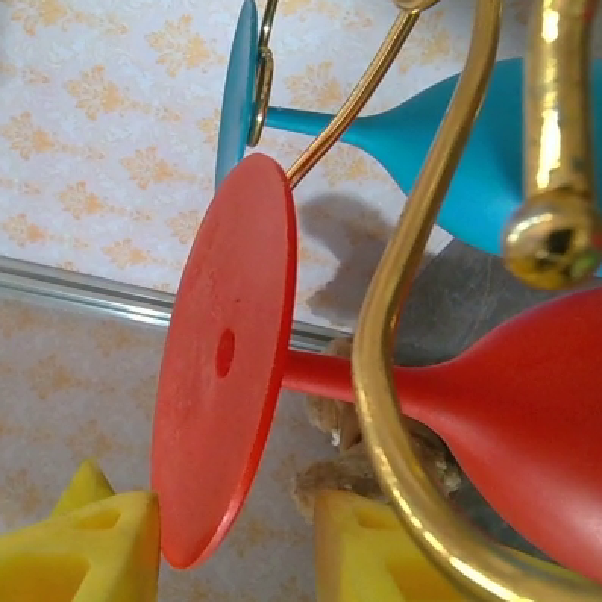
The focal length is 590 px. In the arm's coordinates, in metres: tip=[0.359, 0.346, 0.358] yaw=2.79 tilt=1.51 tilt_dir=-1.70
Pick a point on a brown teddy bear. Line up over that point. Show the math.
Brown teddy bear: pixel (349, 472)
Spot straight below the gripper: (239, 519)
Error right in the image ≈ -0.292 m (measured parallel to the ground, though from here the point appears right of the landing spot)
Error up in the image ≈ 0.234 m
Image right, in the arm's axes = (cos(yaw), sin(yaw)) = (cos(2.79), sin(2.79)) = (-0.939, 0.344)
Image up, in the arm's axes = (-sin(yaw), cos(yaw)) = (-0.344, -0.939)
Move = error right · image right + error up · image up = -0.292 · (-0.939, 0.344) + 0.234 · (-0.344, -0.939) = (0.194, -0.320) m
Goal = tip + move = (0.359, 0.346) + (0.194, -0.320) = (0.553, 0.026) m
Distance to move = √(0.194² + (-0.320)²) = 0.374 m
Lined up before the move (within 0.02 m)? 0.374 ≥ 0.02, so no
